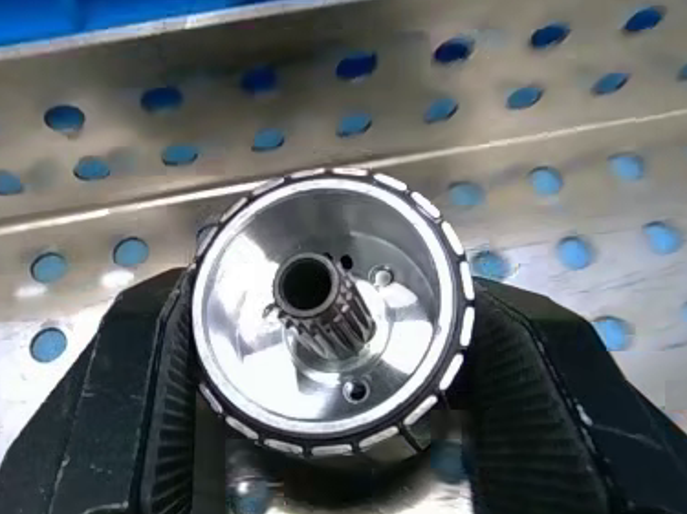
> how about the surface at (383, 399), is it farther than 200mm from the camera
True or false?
false
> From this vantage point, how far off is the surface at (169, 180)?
12.0cm
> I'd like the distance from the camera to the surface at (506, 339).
9.0cm
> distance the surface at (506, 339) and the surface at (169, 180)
6.1cm
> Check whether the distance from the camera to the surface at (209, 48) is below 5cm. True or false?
false
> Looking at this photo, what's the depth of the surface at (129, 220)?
12.1cm
